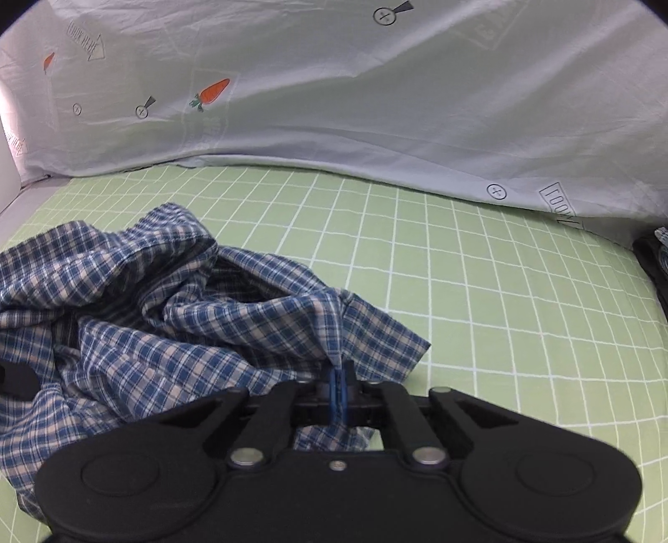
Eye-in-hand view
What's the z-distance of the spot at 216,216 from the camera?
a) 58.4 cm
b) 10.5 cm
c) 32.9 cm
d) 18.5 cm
c
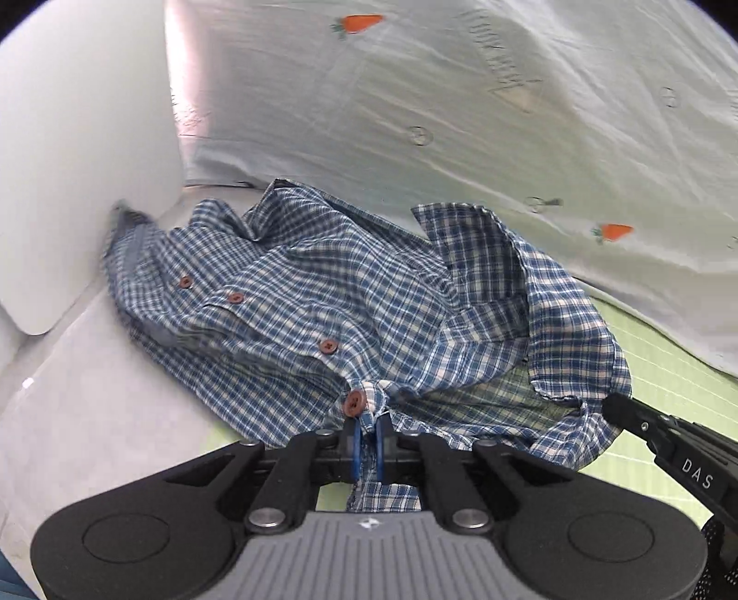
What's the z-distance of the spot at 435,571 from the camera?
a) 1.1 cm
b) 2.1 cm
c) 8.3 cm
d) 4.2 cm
d
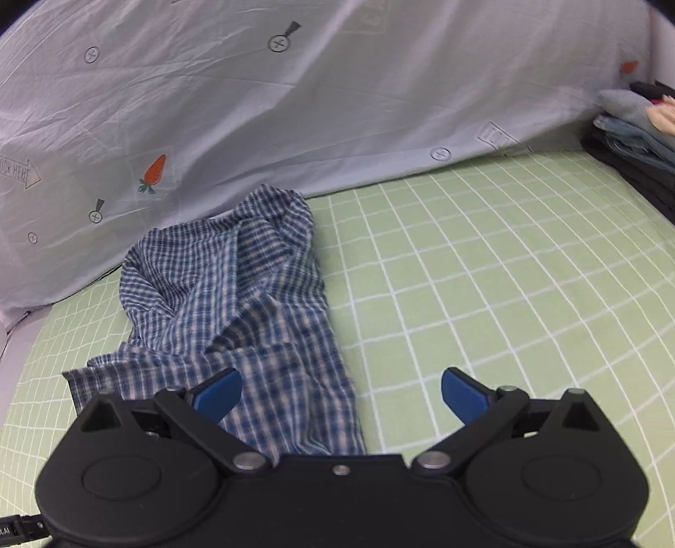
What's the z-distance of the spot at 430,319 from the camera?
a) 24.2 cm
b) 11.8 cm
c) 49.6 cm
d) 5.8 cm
a
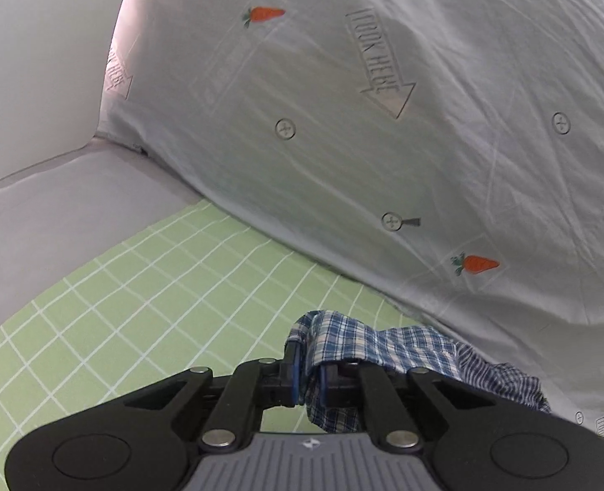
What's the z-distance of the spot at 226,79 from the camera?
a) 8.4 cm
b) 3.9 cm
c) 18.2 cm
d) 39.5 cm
d
